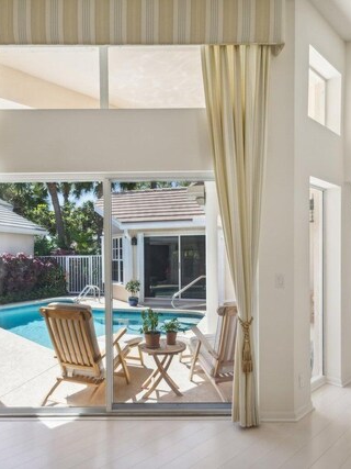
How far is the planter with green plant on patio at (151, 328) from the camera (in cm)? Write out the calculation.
Opposite edges: (148, 308), (153, 349)
Real size: about 36.0 cm
Apparent size = sqrt((153 - 148)^2 + (349 - 308)^2) = 41 px
Focal length: about 430 px
Distance = focal length * real size / apparent size = 430 * 36.0 / 41 = 377.6 cm
